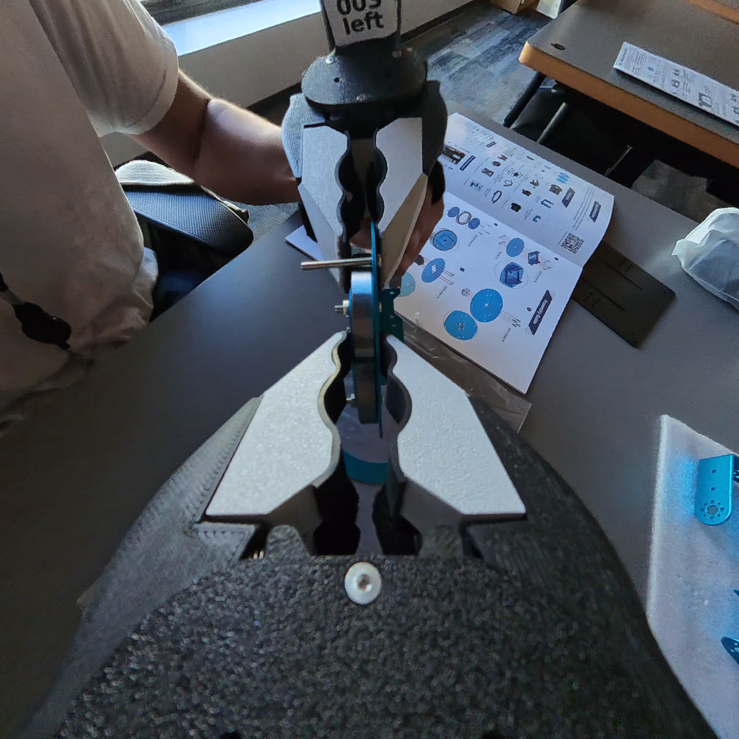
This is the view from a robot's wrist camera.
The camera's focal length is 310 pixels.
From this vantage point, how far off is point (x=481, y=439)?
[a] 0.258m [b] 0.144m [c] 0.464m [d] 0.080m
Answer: d
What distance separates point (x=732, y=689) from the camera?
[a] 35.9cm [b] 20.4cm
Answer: b
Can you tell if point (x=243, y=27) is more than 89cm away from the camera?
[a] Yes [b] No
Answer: a
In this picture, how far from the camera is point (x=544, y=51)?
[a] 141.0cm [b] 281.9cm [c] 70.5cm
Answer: c
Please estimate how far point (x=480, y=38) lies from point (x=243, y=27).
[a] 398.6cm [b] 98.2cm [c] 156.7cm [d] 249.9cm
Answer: d
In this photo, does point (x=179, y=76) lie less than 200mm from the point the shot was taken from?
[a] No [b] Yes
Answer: a
